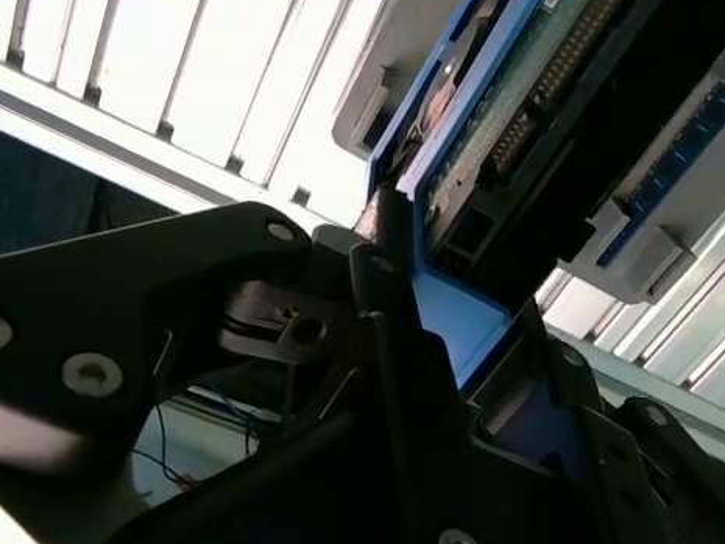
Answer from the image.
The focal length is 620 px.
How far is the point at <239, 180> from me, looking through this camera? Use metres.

0.350 metres.

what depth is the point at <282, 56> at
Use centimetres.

31.7 centimetres.

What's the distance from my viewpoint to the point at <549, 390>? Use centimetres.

10.9 centimetres.

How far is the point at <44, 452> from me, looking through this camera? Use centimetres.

6.5 centimetres.

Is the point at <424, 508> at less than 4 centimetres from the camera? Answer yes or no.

No.

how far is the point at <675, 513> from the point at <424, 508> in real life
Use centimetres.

5.9 centimetres.

